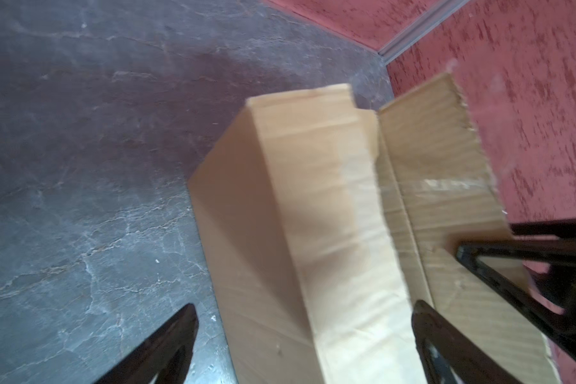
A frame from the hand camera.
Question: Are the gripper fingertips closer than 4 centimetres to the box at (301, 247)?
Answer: yes

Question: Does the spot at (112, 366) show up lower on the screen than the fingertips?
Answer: yes

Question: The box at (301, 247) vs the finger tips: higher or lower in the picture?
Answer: higher

